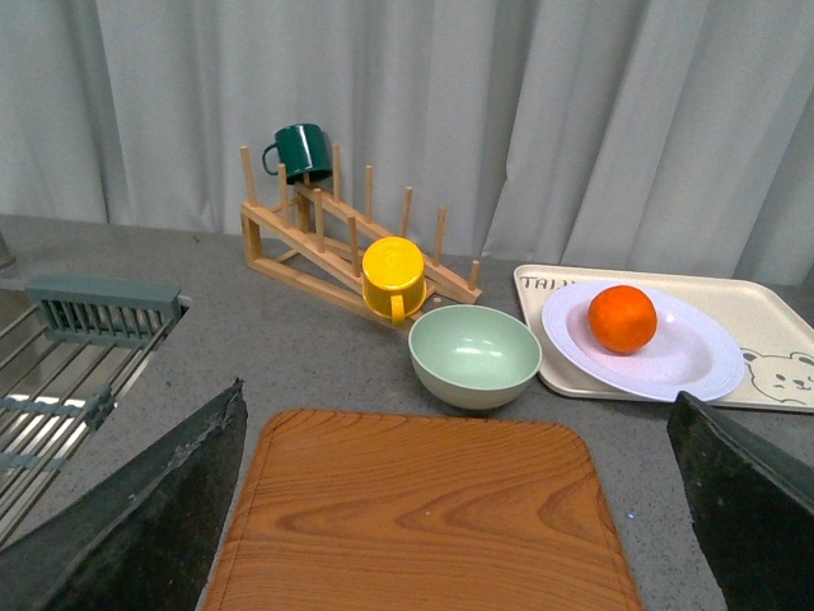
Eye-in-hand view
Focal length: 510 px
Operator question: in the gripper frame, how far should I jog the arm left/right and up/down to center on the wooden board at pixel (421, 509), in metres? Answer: right by 0.002 and down by 0.273
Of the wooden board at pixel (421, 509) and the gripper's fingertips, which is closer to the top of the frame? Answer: the gripper's fingertips
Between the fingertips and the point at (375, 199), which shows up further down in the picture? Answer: the fingertips
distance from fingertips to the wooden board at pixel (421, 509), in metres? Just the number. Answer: 0.335
